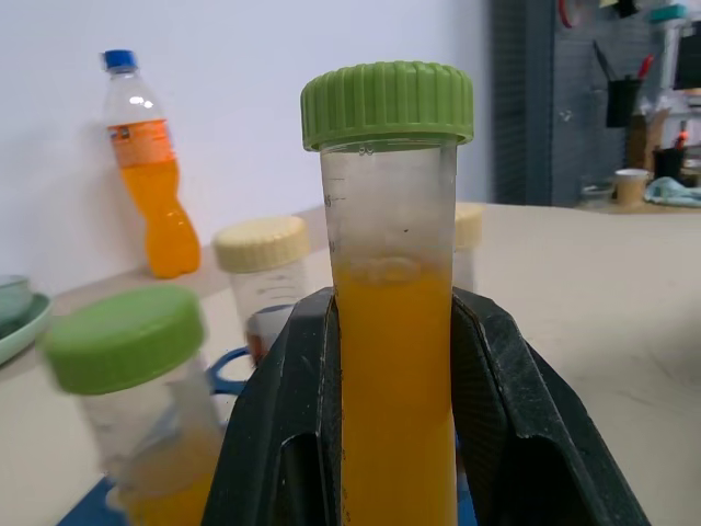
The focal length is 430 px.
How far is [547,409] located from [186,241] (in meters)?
0.546

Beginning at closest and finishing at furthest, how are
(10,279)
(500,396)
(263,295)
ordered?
(500,396) < (263,295) < (10,279)

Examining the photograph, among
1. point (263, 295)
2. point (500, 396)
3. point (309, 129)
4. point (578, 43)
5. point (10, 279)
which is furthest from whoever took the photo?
point (578, 43)

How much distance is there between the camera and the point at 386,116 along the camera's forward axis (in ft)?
0.240

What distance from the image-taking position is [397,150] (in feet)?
0.254

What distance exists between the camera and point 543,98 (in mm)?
958

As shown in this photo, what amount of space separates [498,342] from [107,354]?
9.9 centimetres

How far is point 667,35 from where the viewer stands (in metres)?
1.211

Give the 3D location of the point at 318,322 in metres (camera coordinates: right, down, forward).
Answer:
(-0.006, 0.011, 0.080)

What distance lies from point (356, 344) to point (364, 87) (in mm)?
48

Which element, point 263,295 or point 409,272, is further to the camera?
point 263,295

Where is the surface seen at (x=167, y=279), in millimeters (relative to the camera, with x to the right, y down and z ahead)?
(-236, 20, 547)

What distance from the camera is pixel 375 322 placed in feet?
0.275

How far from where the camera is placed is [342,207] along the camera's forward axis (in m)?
0.084

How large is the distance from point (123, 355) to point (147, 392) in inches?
0.53

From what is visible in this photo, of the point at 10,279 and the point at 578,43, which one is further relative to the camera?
the point at 578,43

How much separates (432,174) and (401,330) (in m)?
0.030

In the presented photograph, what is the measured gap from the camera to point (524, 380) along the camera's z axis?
0.064m

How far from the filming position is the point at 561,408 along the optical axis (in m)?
0.061

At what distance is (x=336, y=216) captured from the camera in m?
0.086

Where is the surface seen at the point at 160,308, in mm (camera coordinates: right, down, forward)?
(-56, 13, 125)

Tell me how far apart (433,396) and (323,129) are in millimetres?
56

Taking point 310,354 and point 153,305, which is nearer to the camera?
point 310,354
